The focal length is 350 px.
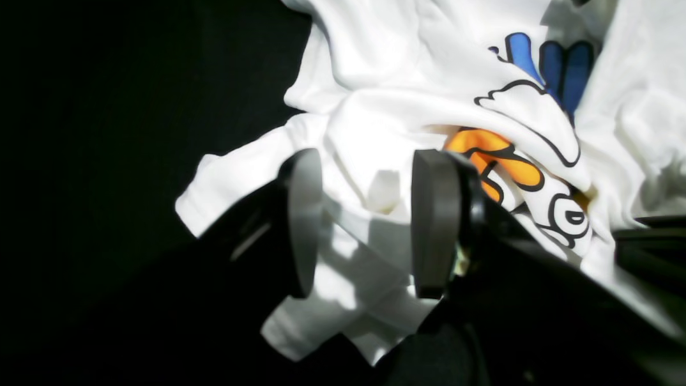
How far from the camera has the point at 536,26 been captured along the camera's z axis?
8.65 inches

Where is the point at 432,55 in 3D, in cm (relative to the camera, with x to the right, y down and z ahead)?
(5.8, -8.8, 22.1)

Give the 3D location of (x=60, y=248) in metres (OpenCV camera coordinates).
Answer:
(-0.192, 0.039, 0.254)

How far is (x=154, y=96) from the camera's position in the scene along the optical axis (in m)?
0.27

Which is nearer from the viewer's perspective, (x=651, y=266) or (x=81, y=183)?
(x=651, y=266)

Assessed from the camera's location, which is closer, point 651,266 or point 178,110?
point 651,266

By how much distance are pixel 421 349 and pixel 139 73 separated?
0.28 m

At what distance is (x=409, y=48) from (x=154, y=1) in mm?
207

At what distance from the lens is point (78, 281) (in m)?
0.25

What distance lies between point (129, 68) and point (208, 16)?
7.1cm

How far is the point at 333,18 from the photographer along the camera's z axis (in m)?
0.24

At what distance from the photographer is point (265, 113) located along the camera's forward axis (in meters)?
0.25

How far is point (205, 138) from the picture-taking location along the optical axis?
0.25 metres

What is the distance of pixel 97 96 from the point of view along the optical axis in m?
0.28

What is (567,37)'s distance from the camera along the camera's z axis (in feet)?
0.69

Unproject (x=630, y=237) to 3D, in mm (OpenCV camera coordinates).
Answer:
(148, 23, 164)

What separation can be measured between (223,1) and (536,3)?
0.23m

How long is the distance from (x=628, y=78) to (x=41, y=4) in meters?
0.43

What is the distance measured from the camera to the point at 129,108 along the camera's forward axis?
270 mm

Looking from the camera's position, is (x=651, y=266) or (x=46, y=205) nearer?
(x=651, y=266)

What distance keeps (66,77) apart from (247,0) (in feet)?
0.49
